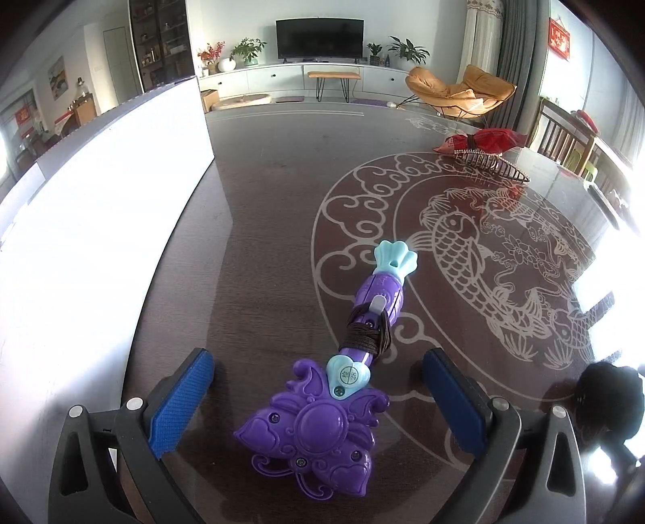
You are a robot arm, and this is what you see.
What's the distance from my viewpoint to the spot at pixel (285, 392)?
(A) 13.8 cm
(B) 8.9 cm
(B) 8.9 cm
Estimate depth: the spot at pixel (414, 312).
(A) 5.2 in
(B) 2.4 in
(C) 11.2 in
(A) 5.2 in
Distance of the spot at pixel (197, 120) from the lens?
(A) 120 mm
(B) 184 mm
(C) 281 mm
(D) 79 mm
(B) 184 mm
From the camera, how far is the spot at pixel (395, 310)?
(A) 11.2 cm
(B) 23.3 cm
(A) 11.2 cm
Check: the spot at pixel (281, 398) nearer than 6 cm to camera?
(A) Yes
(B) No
(B) No
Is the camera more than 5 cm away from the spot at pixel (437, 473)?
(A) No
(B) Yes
(B) Yes
